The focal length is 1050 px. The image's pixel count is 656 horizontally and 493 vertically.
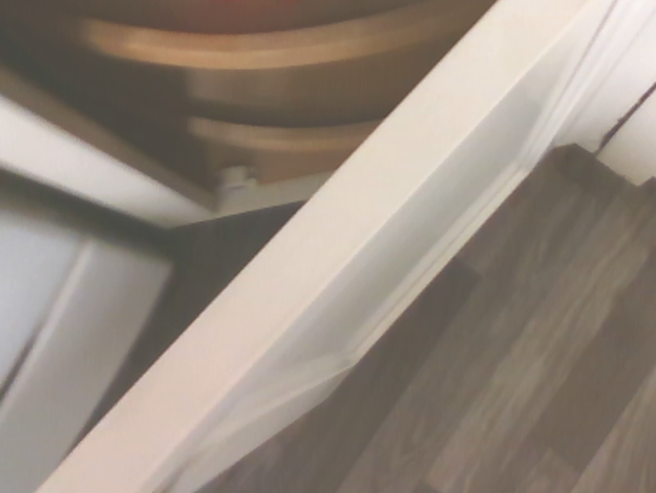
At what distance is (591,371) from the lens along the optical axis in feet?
3.46

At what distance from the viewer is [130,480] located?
0.926 ft

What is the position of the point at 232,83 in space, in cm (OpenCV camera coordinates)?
(-8.6, -14.8, 95.5)

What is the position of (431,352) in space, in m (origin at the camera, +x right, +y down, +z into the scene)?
(0.106, 0.108, 1.071)

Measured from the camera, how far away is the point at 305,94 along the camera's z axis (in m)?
0.96

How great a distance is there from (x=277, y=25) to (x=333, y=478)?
21.77 inches

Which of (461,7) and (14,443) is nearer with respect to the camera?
(461,7)

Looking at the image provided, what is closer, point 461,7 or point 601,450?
point 461,7

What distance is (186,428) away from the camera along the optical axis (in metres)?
0.28

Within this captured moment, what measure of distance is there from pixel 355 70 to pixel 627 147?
0.27 meters

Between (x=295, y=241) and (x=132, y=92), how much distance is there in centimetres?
65.1

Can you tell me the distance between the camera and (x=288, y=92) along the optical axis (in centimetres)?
95.7

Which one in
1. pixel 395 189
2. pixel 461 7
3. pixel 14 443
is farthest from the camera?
pixel 14 443

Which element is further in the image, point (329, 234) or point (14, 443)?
point (14, 443)

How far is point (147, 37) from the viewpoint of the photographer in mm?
654

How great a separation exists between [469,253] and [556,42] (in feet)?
2.62

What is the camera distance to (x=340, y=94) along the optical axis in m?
0.95

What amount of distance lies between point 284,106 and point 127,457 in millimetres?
713

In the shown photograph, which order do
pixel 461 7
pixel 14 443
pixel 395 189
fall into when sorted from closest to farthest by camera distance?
pixel 395 189 → pixel 461 7 → pixel 14 443

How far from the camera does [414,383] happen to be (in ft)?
3.51

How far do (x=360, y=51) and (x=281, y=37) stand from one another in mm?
52

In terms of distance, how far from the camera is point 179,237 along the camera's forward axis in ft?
3.59

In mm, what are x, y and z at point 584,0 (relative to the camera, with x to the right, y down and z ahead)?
(70, -68, 283)
